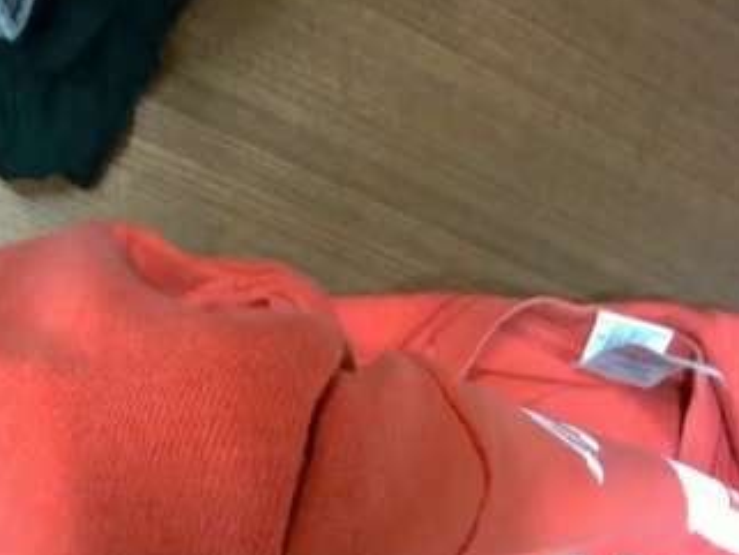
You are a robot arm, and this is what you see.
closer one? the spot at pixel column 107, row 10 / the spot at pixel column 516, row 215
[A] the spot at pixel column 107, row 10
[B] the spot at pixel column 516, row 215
A
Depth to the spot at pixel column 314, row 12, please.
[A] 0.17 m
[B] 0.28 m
B
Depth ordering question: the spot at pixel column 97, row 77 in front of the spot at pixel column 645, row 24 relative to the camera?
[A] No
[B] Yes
B
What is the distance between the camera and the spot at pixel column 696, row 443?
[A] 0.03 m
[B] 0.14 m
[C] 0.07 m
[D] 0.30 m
D
